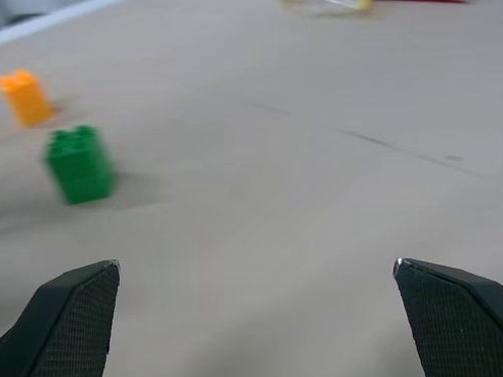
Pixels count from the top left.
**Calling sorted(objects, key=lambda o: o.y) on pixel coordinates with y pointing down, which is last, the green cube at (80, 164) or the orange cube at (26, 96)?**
the green cube

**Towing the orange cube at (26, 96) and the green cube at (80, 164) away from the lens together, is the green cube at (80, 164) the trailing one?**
yes

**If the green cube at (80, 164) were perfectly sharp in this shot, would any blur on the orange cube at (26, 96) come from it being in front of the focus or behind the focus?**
behind the focus

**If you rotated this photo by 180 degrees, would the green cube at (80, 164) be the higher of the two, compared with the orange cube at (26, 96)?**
yes

